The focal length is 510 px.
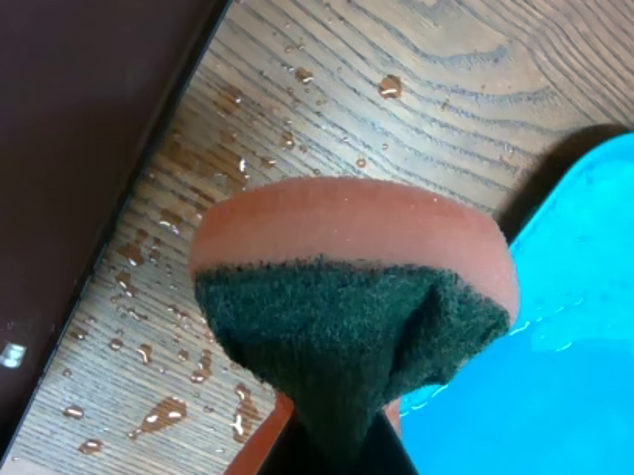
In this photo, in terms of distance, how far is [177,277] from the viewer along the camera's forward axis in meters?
0.228

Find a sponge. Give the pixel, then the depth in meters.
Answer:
(350,311), 0.072 meters

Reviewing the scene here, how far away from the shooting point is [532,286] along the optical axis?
0.252 metres

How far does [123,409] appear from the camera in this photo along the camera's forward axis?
0.240m

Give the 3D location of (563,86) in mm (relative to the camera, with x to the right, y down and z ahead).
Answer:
(114, -70, 230)

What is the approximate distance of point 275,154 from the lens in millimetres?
219

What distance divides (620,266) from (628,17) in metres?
0.120

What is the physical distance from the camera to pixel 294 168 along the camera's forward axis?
22.2 centimetres

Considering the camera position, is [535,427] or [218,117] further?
[535,427]

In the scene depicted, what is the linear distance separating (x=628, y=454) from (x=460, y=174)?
0.209 meters

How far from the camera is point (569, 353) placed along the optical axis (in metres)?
0.266

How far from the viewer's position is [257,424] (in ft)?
0.832

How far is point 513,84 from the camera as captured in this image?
0.742ft

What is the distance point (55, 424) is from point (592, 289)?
275mm

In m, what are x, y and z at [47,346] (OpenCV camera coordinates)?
(-0.119, 0.048, 0.224)

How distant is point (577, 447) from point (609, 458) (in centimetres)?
2.6

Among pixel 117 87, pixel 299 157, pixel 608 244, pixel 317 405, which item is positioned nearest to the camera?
pixel 317 405

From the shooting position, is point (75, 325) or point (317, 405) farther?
point (75, 325)
